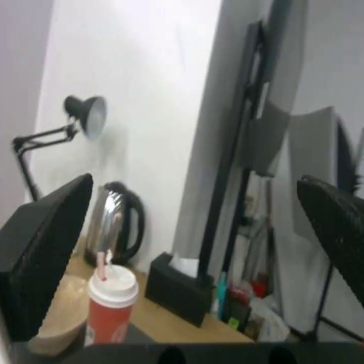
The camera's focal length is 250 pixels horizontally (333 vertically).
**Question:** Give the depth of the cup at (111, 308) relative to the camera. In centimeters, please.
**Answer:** The depth is 39.8 centimeters.

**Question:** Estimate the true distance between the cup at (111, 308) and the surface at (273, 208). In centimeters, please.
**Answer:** Looks like 263.4 centimeters.

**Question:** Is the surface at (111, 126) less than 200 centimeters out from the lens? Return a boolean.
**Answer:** True

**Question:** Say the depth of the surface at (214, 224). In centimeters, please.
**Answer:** Depth: 97.9 centimeters.

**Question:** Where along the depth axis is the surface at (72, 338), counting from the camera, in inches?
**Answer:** It's roughly 20.3 inches from the lens.

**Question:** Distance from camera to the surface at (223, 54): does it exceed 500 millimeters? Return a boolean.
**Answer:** True

